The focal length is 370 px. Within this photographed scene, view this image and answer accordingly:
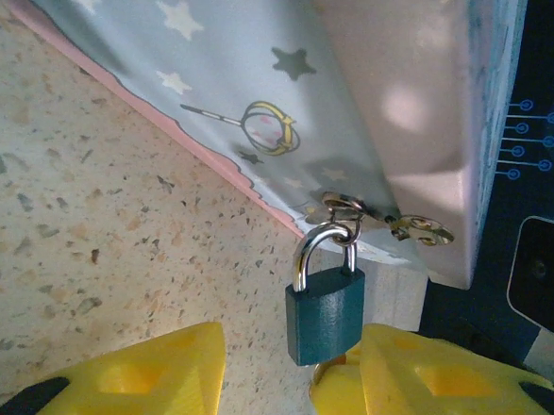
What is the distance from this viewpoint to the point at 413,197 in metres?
0.080

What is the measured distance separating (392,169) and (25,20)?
2.92 inches

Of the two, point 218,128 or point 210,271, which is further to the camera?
point 210,271

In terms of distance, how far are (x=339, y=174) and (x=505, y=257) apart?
23.60 inches

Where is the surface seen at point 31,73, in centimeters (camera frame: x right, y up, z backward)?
(-4.7, 2.6, -7.1)

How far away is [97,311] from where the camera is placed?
91mm

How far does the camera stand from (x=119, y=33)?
0.065 meters

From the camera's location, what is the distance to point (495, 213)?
1.899 ft

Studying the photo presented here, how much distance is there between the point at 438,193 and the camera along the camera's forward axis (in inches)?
2.94

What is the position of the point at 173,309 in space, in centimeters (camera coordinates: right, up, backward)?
(-3.2, -3.1, -11.3)

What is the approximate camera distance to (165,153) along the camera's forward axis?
0.100 meters

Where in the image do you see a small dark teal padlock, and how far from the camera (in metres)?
(325,311), 0.103 metres

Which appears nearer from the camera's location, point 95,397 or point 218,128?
point 95,397

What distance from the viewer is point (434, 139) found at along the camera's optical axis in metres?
0.058

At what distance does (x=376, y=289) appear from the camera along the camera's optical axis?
12.15 inches

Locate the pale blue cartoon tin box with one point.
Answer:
(268, 85)

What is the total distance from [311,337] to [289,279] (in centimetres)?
6.9

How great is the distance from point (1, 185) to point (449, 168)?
83mm

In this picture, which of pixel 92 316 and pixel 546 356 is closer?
pixel 92 316
